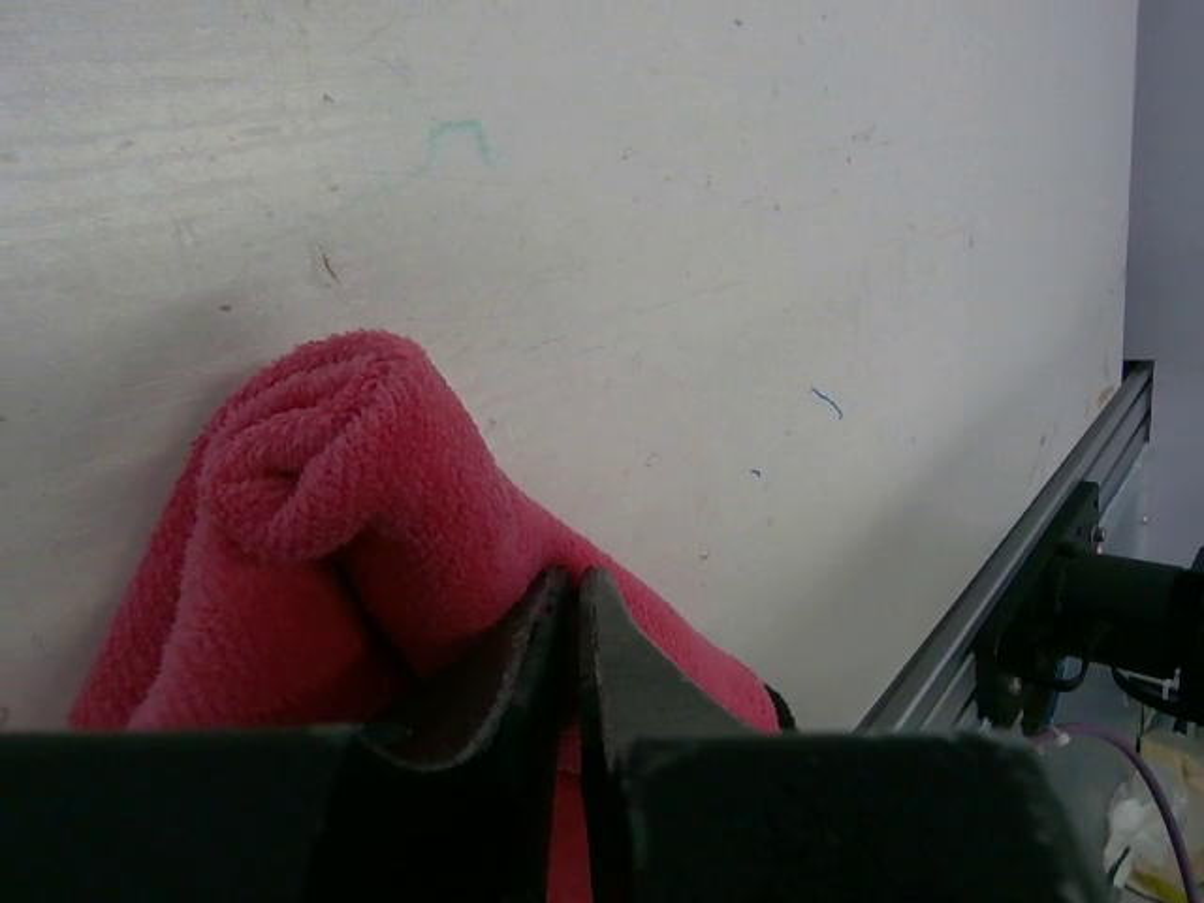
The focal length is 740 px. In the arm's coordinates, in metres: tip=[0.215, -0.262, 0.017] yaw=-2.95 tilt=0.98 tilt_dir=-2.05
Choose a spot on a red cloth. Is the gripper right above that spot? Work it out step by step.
Red cloth: at (345, 469)
Where the gripper would land: (526, 562)
Offset right in the image ≈ -0.054 m
Offset up in the image ≈ 0.030 m
Image right, in the arm's axes = (cos(yaw), sin(yaw)) = (cos(-2.95), sin(-2.95)) = (-0.982, -0.190)
Image up, in the arm's axes = (-sin(yaw), cos(yaw)) = (0.190, -0.982)
Move = offset right · image right + offset up · image up = -0.054 · (-0.982, -0.190) + 0.030 · (0.190, -0.982) = (0.059, -0.019) m
Target = tip + move = (0.215, -0.262) + (0.059, -0.019) = (0.274, -0.281) m
Distance to move = √(0.059² + (-0.019)²) = 0.062 m
Lined up (within 0.02 m)? 0.062 ≥ 0.02, so no
